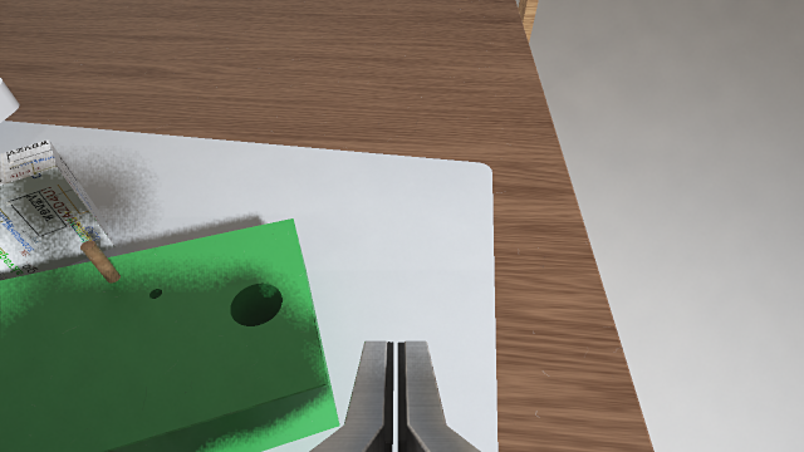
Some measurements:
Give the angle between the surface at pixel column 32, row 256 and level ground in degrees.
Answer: 90
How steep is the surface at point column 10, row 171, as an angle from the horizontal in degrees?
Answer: 0
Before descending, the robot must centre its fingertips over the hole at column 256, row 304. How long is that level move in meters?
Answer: 0.090
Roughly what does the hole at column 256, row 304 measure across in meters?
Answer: 0.023
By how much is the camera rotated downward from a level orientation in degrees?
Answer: 46
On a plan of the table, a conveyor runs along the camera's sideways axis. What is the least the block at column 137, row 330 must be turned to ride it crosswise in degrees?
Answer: 71
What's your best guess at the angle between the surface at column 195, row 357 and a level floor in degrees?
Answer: 0
